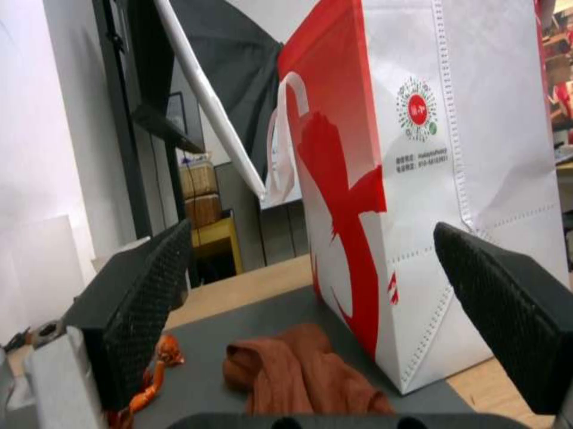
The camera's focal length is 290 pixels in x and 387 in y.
measured depth of the towel at (298,372) = 289 millimetres.
depth reading for the bag at (418,179) = 257 millimetres.
camera-to-point (276,303) distance = 568 millimetres.
deeper of point (302,143) and point (406,221) = Point (302,143).
